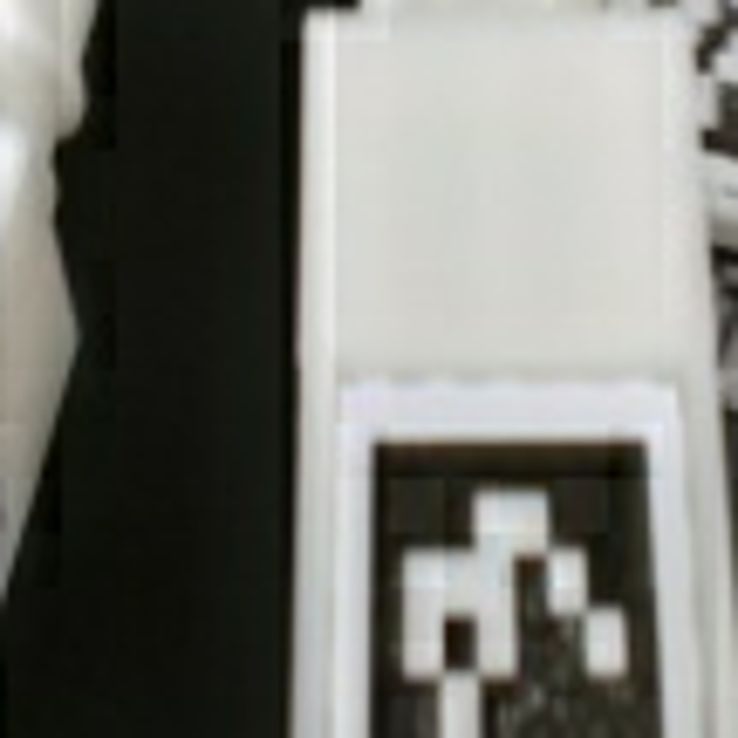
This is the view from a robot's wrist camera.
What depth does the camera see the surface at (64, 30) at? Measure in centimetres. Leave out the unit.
16.1
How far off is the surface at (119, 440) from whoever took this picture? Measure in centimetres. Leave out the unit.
16.4
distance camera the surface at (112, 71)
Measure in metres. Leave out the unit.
0.181
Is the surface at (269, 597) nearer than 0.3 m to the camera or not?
Yep
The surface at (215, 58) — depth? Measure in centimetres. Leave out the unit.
18.2
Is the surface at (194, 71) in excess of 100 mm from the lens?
Yep
